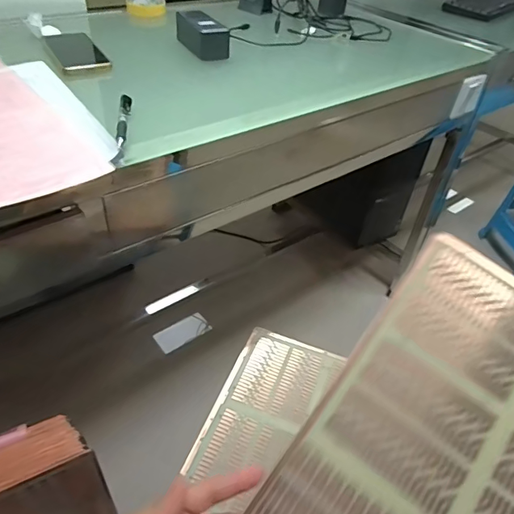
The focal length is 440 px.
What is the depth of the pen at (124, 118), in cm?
54.9
